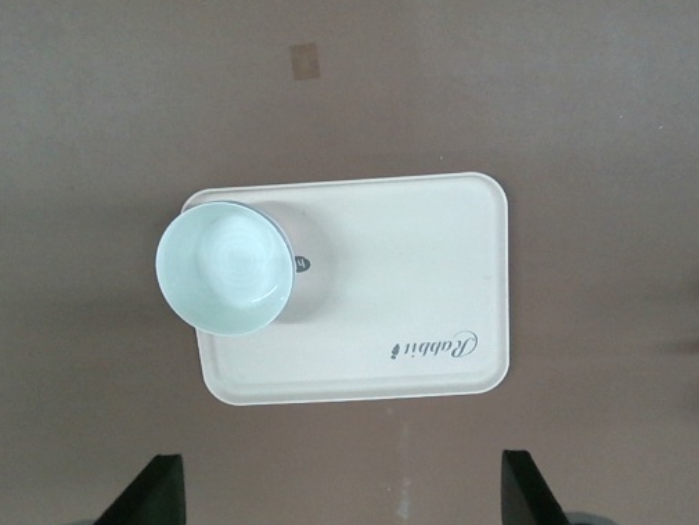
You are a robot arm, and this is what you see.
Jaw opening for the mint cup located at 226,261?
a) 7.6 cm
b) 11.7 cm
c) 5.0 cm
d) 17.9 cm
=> b
